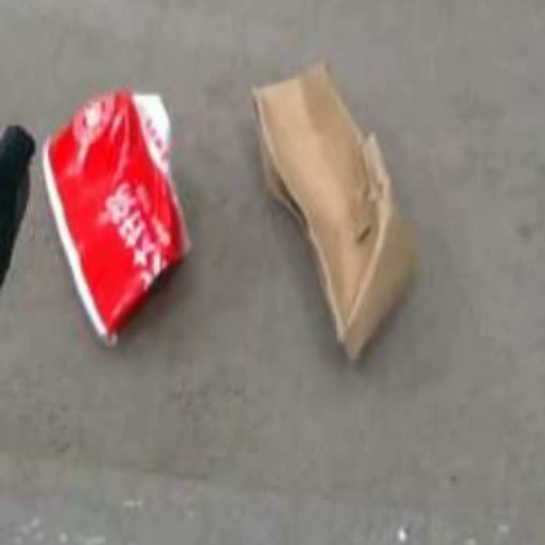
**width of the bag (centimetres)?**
About 7.2 cm.

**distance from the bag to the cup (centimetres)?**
15.5 cm or so.

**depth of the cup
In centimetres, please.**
Approximately 50.4 cm.

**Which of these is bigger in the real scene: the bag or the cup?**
The bag is physically larger.

